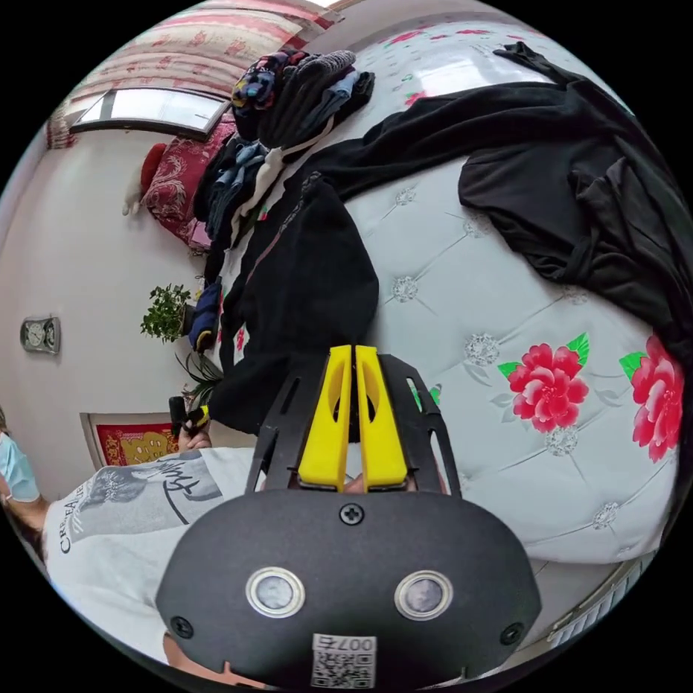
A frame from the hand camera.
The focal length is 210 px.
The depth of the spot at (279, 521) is 4.0 centimeters.
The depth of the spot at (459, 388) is 20.8 centimeters.
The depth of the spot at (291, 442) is 6.7 centimeters.
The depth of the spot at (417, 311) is 24.9 centimeters.
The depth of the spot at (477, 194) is 18.1 centimeters.
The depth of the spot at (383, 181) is 28.8 centimeters.
